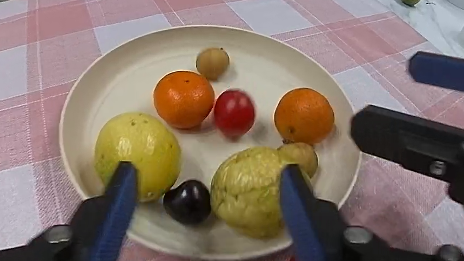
Input: Sliding the camera sideways to get the cream plate at (131, 69) out of the shot quickest, which way should it move, right or left? Return JSON.
Output: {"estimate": "right"}
Input: Using the usual image convention with the origin at the top-left corner, which has a greater row index: the yellow-green fruit at (244, 191) or the yellow fruit at (142, 151)? Return JSON.
Output: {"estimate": "the yellow-green fruit"}
Input: If the image is split into two equal columns numbered 0 and 1 from the right, which holds the yellow fruit at (142, 151), column 1 or column 0? Return JSON.
Output: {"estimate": "column 1"}
Input: For a grab at the centre of this view, which way should the robot correct to get the yellow fruit at (142, 151), right or left? Return JSON.
Output: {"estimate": "left"}
Input: In a top-bottom mirrored copy of this photo, which side shows the cream plate at (131, 69), left or right? Return JSON.
Output: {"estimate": "left"}
Input: Which of the yellow fruit at (142, 151) or the dark plum at (186, 202) sits with a smaller gap to the image's upper border? Return JSON.
Output: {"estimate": "the yellow fruit"}
